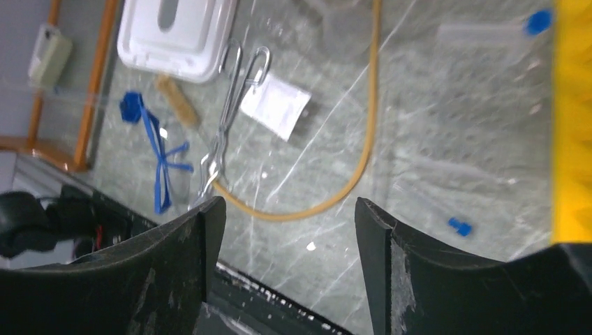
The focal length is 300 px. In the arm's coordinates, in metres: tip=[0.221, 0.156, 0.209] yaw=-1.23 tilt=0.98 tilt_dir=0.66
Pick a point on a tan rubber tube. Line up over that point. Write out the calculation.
Tan rubber tube: pixel (323, 206)
Spot straight below the gripper: (375, 189)
Gap right in the image ≈ -0.060 m
Gap up in the image ≈ -0.021 m
Image right, in the arm's axes = (cos(yaw), sin(yaw)) = (cos(-1.23), sin(-1.23)) = (0.334, -0.942)
Image up, in the arm's axes = (-sin(yaw), cos(yaw)) = (0.942, 0.334)
Move = gap right * image right + gap up * image up = -0.060 * (0.334, -0.942) + (-0.021) * (0.942, 0.334) = (-0.040, 0.050) m
Goal = tip + move = (0.221, 0.156) + (-0.040, 0.050) = (0.181, 0.206) m
Length of the move = sqrt((-0.040)^2 + 0.050^2) = 0.064 m
Lined up already (within 0.02 m)? 0.064 >= 0.02, so no
